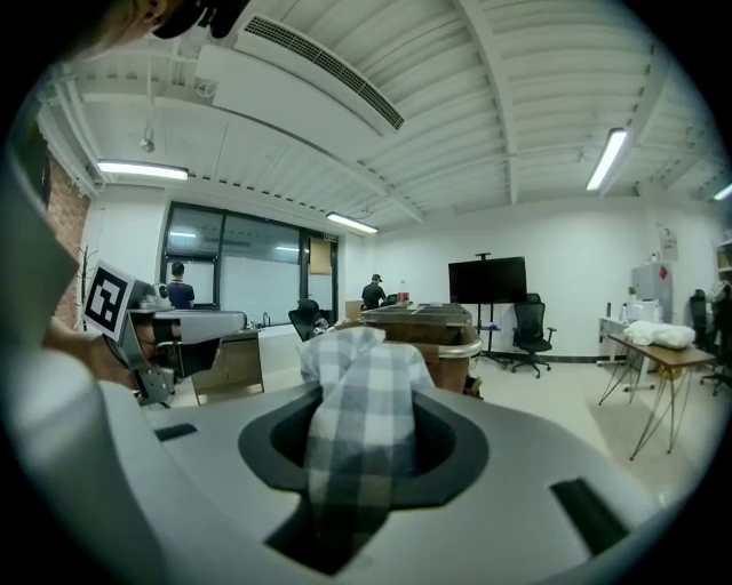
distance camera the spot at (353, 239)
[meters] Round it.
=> In camera coordinates, the spot at (353, 239) has a depth of 4.2 m.
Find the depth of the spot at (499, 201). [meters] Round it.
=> The scene depth at the spot at (499, 201) is 2.5 m.
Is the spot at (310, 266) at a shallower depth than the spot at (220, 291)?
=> no
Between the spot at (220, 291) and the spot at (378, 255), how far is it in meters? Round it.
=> The Euclidean distance from the spot at (378, 255) to the spot at (220, 291) measures 3.5 m.
